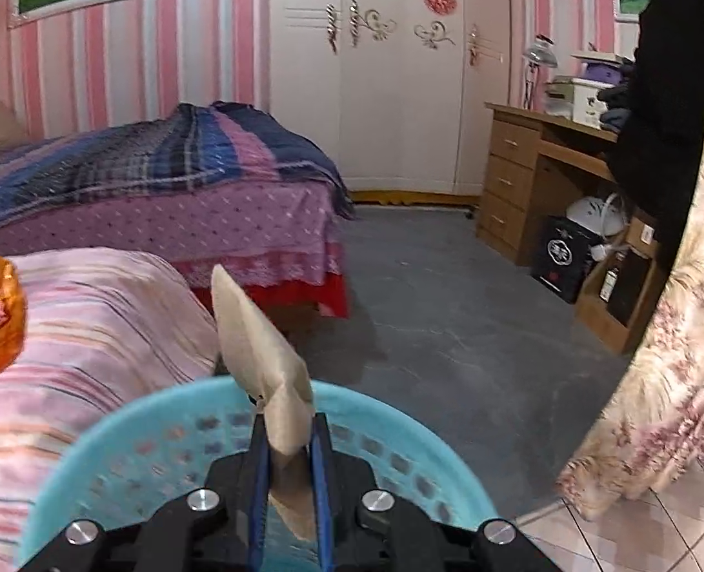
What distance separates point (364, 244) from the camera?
1854 mm
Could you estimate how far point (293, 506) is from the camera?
102 mm
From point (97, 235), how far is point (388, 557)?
944 mm
